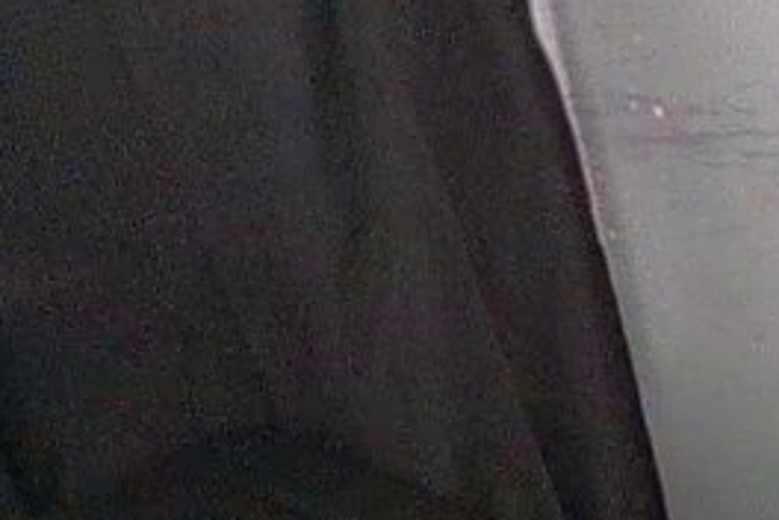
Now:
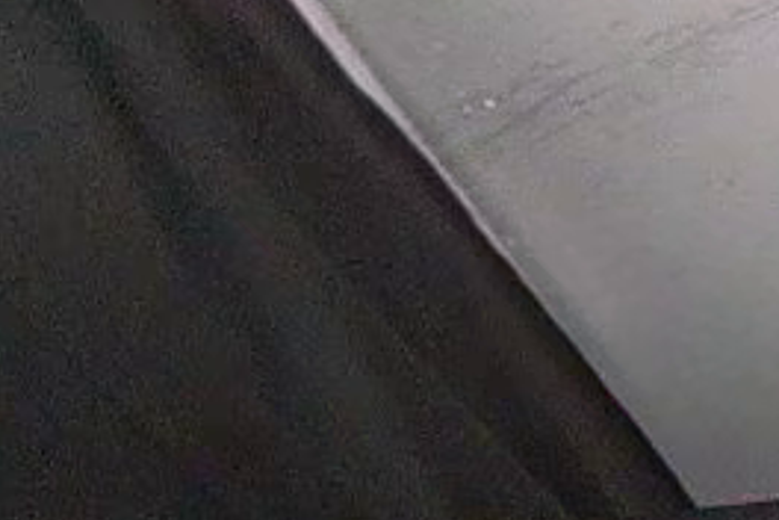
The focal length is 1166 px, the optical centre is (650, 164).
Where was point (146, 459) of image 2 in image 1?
[206, 297]
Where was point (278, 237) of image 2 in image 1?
[408, 145]
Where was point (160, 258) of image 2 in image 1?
[296, 121]
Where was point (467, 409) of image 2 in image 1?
[506, 368]
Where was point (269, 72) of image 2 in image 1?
out of view
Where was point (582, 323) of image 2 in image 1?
[642, 336]
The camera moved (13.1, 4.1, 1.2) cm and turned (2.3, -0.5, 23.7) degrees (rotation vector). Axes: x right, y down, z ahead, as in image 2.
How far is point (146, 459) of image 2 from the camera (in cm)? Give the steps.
Match in image 1: (206, 297)
Lens distortion: small
Corrected for the turn = (206, 297) rotated by (-2.3, 0.5, -23.7) degrees = (315, 509)
Disparity in x = 315 - 146 = 169 px
Pixels from centre = 315 - 650 = -335 px
Depth = (focal length * move right - pixels from centre * move ahead) / disparity = (1166 * 13.1 - (-335) * 1.2) / 169 = (15274.6 - (-402)) / 169 = 15676.6 / 169 = 92.8 cm
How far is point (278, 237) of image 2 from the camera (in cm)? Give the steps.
Match in image 1: (408, 145)
Lens distortion: small
Corrected for the turn = (408, 145) rotated by (-2.3, 0.5, -23.7) degrees = (440, 287)
Disparity in x = 440 - 278 = 162 px
Pixels from centre = 440 - 650 = -210 px
Depth = (focal length * move right - pixels from centre * move ahead) / disparity = (1166 * 13.1 - (-210) * 1.2) / 162 = (15274.6 - (-252)) / 162 = 15526.6 / 162 = 95.8 cm
